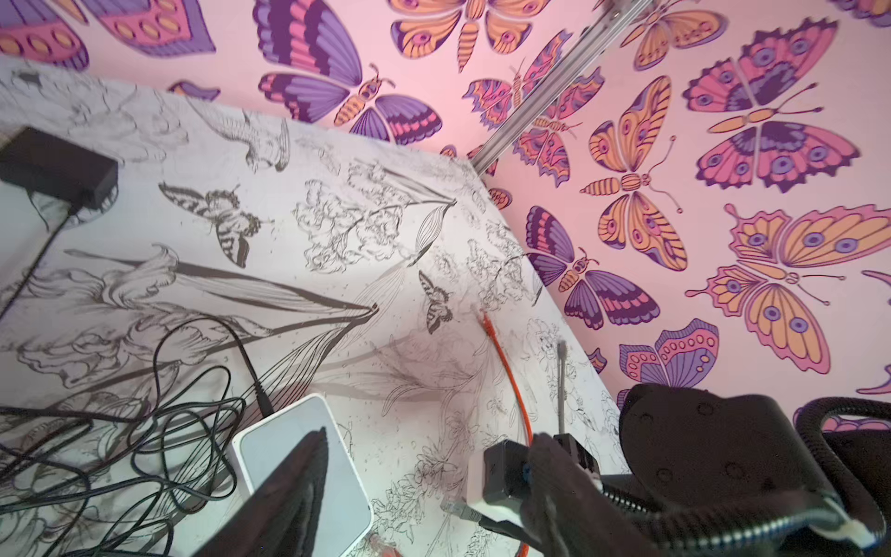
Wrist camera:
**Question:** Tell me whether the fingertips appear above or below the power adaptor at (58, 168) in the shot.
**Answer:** below

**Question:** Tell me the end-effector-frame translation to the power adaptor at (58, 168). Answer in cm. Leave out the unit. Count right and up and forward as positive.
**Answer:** -25.4, 5.1, 16.6

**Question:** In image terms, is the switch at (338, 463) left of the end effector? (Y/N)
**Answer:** Y

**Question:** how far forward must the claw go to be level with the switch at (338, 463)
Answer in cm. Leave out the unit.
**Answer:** 9.3

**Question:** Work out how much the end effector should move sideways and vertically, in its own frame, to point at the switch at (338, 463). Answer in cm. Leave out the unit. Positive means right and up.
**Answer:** -6.7, -14.3

